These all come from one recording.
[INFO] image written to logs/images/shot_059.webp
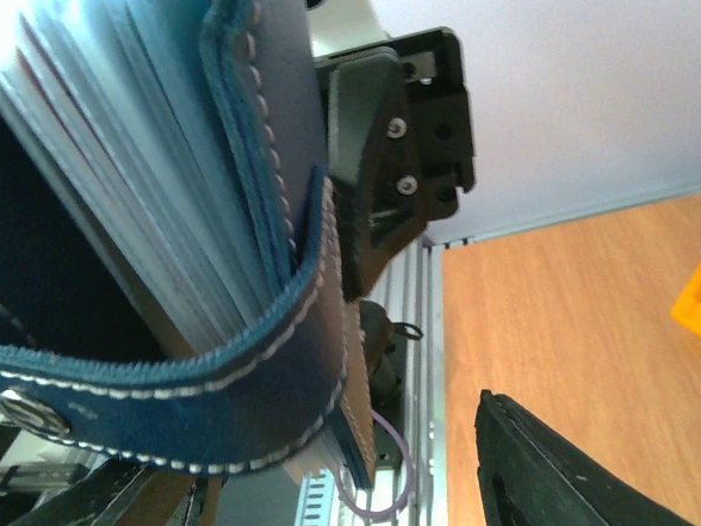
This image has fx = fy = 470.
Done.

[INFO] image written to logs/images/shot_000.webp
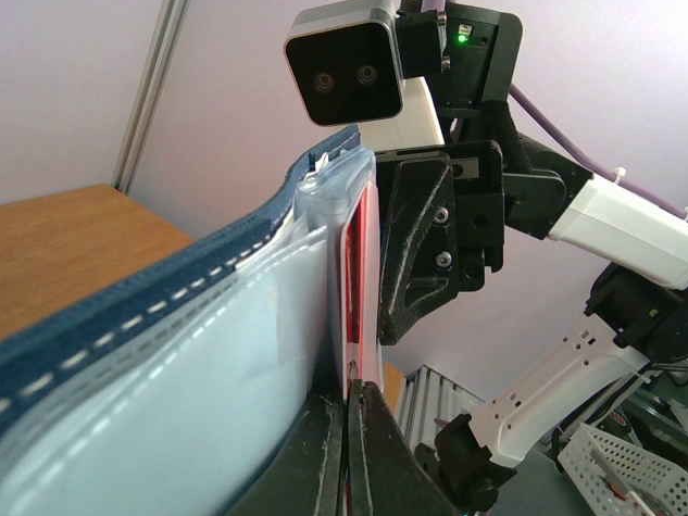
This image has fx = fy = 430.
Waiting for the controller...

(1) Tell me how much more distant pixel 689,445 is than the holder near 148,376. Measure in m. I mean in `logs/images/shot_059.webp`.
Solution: 0.368 metres
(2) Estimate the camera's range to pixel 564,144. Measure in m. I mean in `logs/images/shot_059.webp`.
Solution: 0.661 metres
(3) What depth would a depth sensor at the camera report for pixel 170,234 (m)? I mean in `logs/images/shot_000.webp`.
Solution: 0.810 metres
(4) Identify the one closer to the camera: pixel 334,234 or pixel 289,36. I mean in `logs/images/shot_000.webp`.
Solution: pixel 334,234
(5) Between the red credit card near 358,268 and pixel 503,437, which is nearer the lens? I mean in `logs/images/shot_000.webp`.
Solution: the red credit card near 358,268
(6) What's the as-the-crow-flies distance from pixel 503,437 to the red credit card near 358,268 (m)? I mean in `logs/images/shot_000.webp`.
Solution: 0.447 metres
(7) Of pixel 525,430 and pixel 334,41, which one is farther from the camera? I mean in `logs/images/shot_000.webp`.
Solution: pixel 525,430
